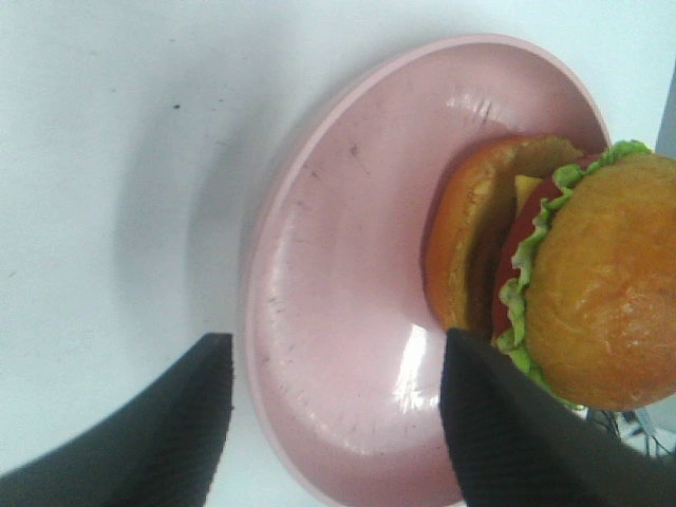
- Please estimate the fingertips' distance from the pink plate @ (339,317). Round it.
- 0.10 m
